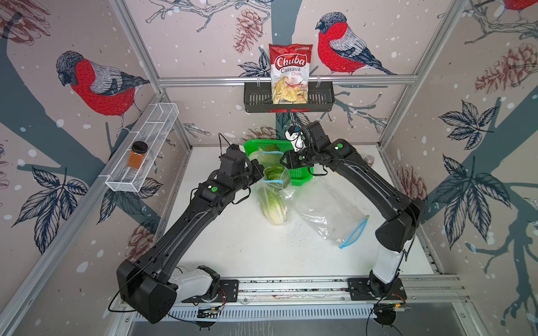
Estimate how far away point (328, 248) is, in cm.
84.6
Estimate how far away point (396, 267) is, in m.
0.588
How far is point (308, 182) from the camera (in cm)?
99.4
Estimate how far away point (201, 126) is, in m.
1.187
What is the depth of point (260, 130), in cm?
121.4
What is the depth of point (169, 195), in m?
1.077
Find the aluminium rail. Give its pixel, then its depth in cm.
(330, 289), 76.2 cm
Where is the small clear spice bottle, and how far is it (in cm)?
(370, 160), 101.6 cm
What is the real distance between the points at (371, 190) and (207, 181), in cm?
42.1
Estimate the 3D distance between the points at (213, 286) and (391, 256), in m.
0.539
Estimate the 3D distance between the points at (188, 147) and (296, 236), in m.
0.835
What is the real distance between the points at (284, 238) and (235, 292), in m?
0.270
